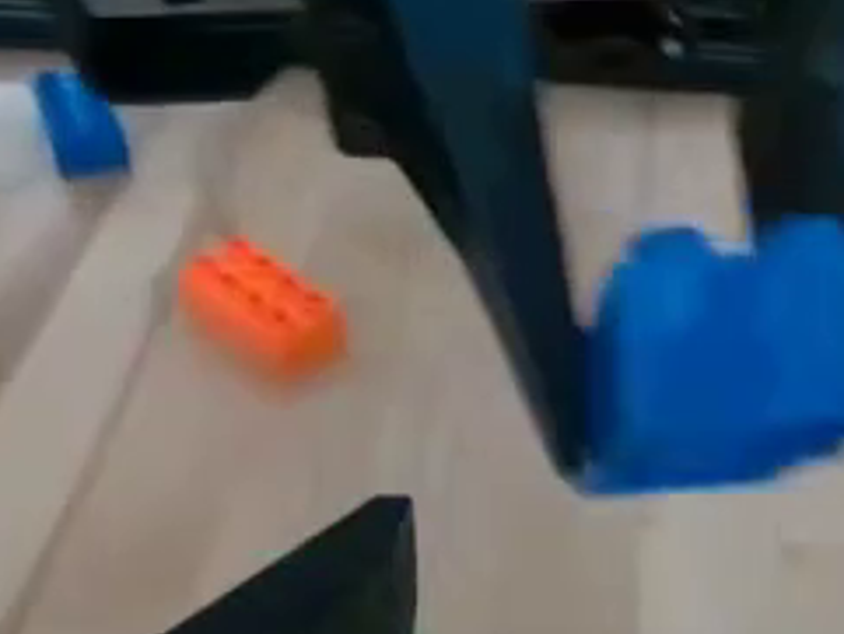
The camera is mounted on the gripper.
What width must the gripper clear to close on the orange block at pixel <271, 320> in mm?

~36 mm

Next: overall length of the orange block at pixel <271, 320>. Report lengths in mm.

~69 mm

depth of the blue block at pixel <747, 341>
Report lengths in mm.

~132 mm

Give the depth of the orange block at pixel <271, 320> relative to the camera. Report lengths in mm.

~415 mm

